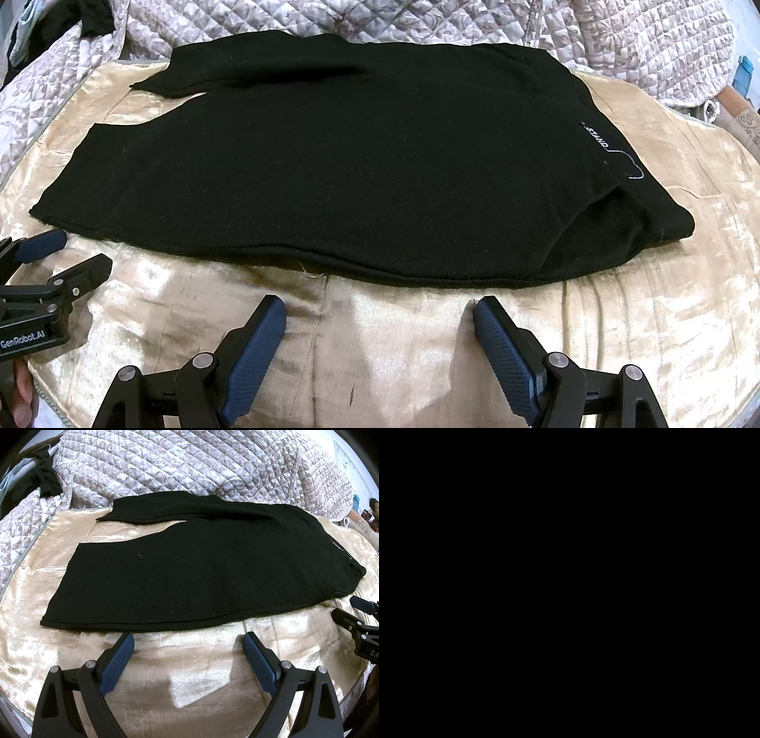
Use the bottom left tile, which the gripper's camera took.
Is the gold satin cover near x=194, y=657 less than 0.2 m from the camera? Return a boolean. True
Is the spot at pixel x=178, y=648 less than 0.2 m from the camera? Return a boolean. True
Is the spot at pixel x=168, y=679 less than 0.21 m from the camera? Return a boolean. True
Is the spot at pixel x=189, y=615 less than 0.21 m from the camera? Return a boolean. True
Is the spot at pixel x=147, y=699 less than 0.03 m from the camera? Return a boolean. False
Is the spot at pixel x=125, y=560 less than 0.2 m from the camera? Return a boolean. True
